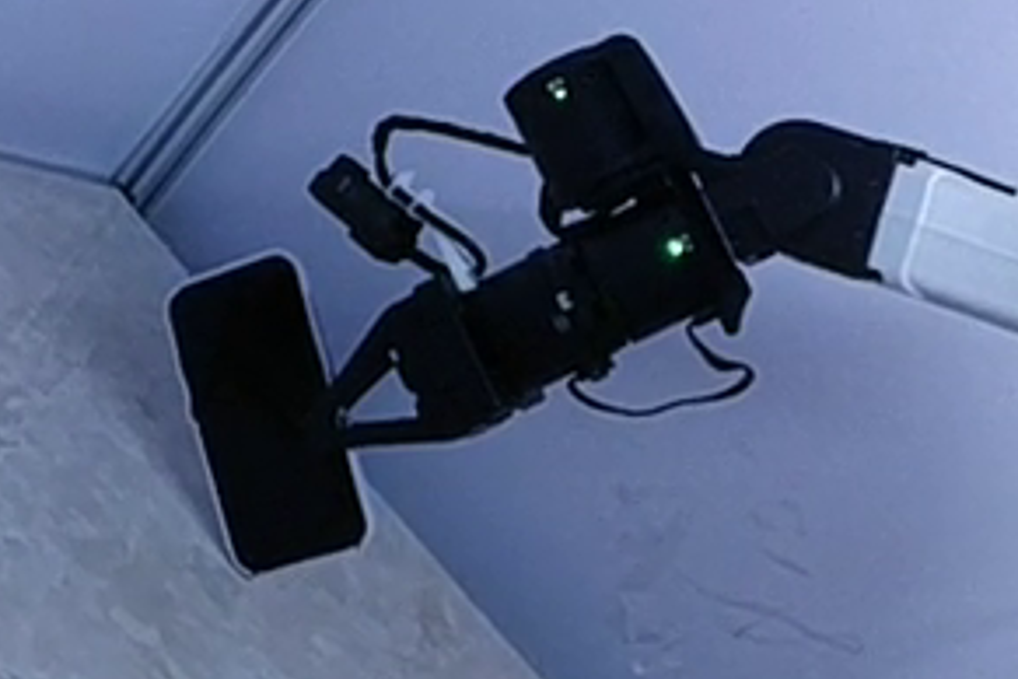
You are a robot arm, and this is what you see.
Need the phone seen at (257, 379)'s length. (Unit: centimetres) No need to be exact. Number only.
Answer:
14
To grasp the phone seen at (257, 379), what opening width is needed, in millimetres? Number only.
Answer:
62
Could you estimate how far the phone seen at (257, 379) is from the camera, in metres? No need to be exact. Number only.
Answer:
0.59
